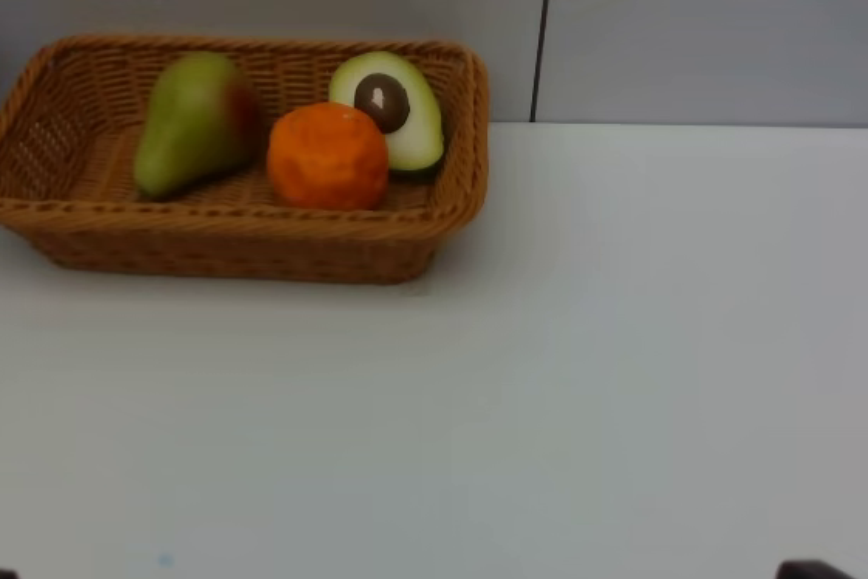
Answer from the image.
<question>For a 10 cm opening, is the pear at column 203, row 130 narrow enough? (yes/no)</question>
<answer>Yes</answer>
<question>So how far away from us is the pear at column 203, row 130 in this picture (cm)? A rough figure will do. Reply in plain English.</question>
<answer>Looking through the camera, the pear at column 203, row 130 is about 57 cm away.</answer>
